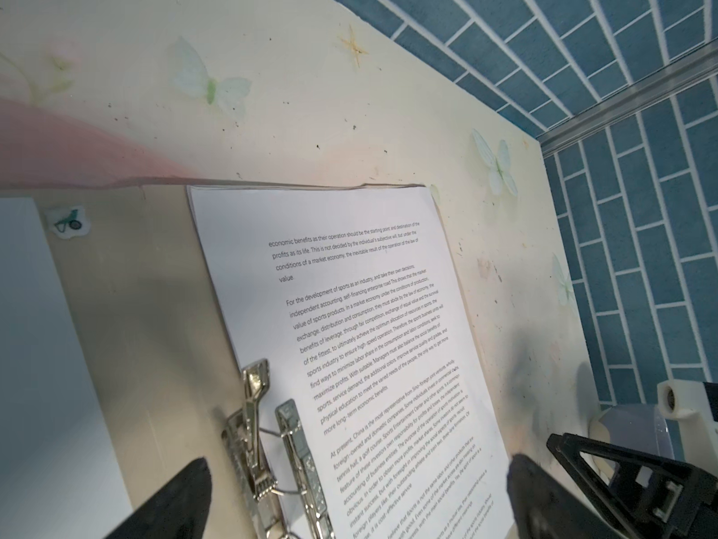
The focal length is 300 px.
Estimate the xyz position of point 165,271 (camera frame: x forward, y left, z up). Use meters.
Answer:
(0.139, 0.089, -0.001)

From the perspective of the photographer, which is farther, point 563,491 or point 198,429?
point 198,429

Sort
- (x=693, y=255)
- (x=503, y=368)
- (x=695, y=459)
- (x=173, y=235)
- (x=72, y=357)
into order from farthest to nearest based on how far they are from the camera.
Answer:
(x=693, y=255) → (x=503, y=368) → (x=695, y=459) → (x=173, y=235) → (x=72, y=357)

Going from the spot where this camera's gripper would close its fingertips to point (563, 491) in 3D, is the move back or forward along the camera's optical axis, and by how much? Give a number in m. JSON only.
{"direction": "back", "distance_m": 0.020}

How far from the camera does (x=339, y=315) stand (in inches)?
7.77

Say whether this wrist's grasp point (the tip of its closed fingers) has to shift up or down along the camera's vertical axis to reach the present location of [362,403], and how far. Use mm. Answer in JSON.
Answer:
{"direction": "down", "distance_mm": 26}

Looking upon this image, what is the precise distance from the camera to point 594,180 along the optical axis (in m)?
0.58

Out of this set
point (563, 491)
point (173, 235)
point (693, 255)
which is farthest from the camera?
point (693, 255)

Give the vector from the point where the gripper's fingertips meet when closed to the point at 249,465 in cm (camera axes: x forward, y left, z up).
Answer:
(5.0, 5.2, -3.2)

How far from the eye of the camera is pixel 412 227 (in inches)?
10.75

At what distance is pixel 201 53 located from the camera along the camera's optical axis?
18.0cm

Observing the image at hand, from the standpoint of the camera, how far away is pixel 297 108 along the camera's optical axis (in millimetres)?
218

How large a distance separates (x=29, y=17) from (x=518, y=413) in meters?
0.45

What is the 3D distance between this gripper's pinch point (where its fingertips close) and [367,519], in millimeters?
121

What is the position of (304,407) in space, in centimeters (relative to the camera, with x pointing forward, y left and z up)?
(16.6, 3.1, -7.4)

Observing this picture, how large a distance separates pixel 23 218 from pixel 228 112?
108 mm

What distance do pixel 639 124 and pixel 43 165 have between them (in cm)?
75.8

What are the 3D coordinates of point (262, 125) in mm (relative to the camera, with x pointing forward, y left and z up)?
(196, 61, 84)

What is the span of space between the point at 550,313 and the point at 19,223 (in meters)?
0.54

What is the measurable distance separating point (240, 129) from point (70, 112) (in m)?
0.07

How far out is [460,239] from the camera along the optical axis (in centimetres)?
32.8

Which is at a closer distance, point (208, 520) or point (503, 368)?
point (208, 520)

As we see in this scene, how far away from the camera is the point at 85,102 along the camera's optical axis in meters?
0.14

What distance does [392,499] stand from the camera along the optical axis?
0.629ft

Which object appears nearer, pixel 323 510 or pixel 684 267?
pixel 323 510

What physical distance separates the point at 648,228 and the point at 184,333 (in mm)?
699

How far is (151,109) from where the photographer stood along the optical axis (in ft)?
0.51
